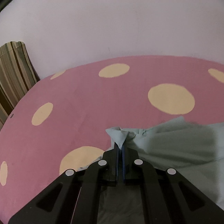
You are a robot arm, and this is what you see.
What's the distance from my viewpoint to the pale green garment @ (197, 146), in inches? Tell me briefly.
In camera coordinates, the pale green garment @ (197, 146) has a depth of 4.2 in.
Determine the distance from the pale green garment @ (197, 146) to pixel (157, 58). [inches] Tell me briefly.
The real-world distance between the pale green garment @ (197, 146) and pixel (157, 58) is approximately 13.4 in.
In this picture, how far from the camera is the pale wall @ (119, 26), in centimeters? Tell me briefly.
From the viewpoint of this photo, the pale wall @ (119, 26) is 34.1 cm away.
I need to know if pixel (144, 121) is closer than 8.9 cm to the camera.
No.
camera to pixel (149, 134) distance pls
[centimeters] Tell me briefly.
Measured from the camera, pixel (149, 134) is 13.7 cm away.
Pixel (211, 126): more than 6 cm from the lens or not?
Yes.
